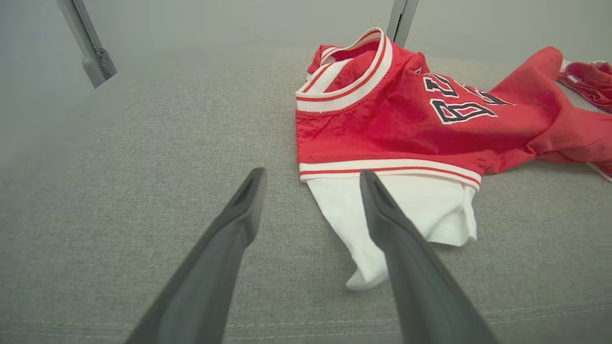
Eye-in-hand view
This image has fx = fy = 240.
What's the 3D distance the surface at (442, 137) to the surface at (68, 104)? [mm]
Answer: 874
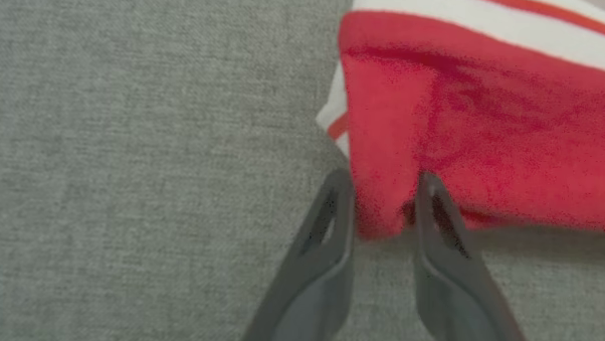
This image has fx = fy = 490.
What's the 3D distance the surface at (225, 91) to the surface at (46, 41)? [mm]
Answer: 52
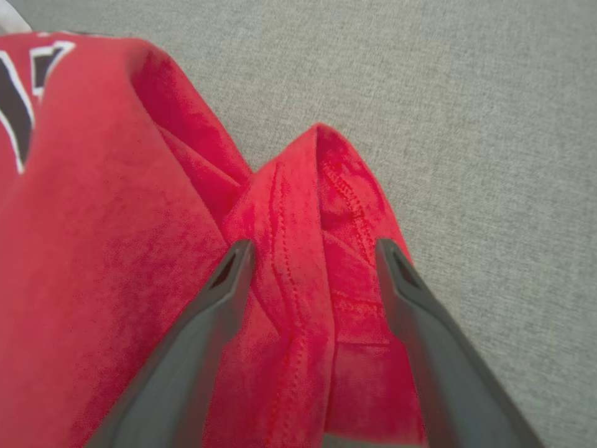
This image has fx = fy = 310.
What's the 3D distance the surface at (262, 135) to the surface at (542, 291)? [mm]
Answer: 137
